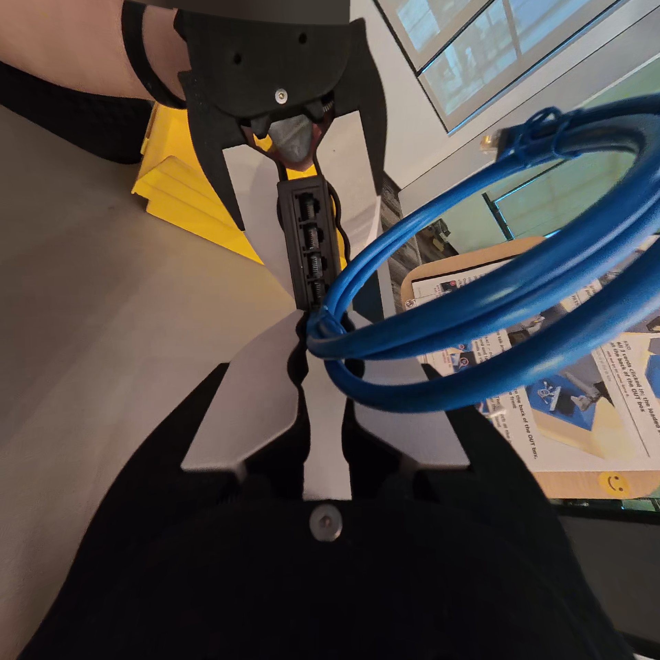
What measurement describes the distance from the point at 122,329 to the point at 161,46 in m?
0.224

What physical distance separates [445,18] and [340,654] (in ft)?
11.015

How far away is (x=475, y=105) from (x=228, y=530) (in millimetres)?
3788

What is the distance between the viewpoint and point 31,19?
0.654 feet

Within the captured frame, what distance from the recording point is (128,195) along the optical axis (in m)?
0.313

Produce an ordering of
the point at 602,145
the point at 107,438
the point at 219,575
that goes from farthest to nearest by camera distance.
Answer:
1. the point at 107,438
2. the point at 602,145
3. the point at 219,575

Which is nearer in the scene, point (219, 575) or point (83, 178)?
point (219, 575)

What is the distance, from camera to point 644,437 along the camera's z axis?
299 millimetres

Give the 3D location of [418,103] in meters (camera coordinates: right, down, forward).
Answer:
(0.841, -2.140, 2.622)

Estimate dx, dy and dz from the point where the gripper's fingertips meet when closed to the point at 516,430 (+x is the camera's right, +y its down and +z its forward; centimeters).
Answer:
(23.3, 13.1, 19.9)

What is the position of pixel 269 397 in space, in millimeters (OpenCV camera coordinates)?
(-18, 20, 81)

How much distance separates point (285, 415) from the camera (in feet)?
0.248

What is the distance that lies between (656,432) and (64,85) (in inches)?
26.46

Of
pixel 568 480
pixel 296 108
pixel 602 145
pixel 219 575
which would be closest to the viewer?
pixel 219 575

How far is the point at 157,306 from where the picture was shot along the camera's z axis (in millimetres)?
299

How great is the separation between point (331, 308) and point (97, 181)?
1.104 ft

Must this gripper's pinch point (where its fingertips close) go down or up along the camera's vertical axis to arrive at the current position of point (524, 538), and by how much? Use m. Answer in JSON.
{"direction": "down", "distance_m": 0.046}

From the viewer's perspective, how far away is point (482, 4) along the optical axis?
2.089 metres

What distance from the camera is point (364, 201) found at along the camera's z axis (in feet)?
0.505

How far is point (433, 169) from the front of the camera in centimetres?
323.0

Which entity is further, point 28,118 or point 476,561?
point 28,118

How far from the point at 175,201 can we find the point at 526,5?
3393 millimetres

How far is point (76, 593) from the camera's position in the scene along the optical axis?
4.5 centimetres

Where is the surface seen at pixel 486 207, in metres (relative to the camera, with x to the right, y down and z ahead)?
(2.193, -1.720, 3.886)

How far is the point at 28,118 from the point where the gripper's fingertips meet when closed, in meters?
0.368

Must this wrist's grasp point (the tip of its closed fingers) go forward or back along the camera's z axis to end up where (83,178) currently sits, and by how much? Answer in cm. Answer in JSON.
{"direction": "forward", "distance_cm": 14.1}
